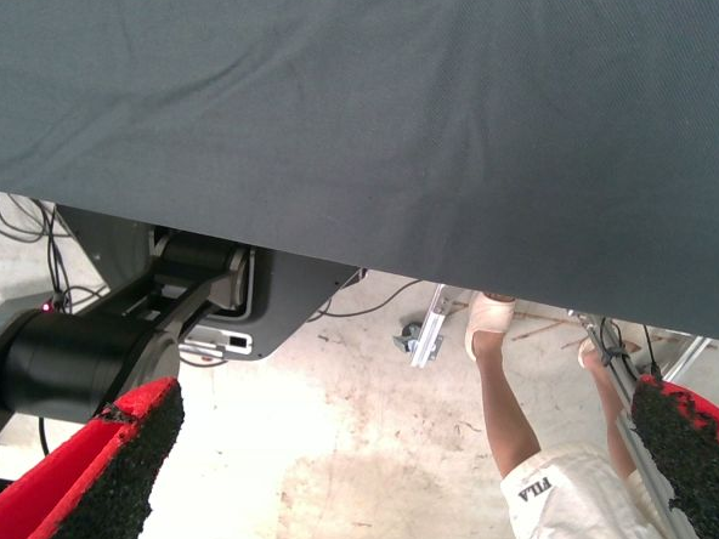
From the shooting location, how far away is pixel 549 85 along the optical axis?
19.7 cm

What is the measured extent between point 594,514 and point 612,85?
2.742 feet

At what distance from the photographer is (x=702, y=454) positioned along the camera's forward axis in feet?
0.245

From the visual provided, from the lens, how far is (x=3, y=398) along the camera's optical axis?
49.0 cm

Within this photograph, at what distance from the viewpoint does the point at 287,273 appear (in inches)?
37.11

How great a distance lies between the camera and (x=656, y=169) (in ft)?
0.703

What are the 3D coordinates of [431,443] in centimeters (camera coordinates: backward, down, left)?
(-164.8, 61.9, -25.7)

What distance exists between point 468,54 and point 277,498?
6.195 ft

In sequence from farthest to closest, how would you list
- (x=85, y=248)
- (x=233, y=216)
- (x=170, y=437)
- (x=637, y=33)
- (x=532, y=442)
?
(x=532, y=442) → (x=85, y=248) → (x=233, y=216) → (x=637, y=33) → (x=170, y=437)

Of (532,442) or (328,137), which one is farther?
(532,442)

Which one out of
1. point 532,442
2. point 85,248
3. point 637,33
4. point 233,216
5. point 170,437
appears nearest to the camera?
point 170,437

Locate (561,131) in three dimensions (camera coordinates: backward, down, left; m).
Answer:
(-0.207, -0.062, -0.092)

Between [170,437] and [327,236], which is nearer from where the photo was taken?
[170,437]

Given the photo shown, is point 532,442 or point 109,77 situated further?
point 532,442

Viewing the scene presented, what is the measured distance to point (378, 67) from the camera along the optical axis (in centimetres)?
19.7

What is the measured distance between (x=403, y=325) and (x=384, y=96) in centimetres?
121.9

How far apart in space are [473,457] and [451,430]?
6.60 inches

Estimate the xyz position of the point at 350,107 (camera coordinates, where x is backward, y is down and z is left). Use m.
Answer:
(-0.207, -0.072, 0.004)

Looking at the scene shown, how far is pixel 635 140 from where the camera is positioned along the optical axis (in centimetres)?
20.7

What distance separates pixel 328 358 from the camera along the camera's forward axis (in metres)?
1.454

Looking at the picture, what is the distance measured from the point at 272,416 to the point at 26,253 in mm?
864

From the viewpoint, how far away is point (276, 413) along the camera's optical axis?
1.569 m

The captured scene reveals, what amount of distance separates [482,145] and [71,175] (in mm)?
198
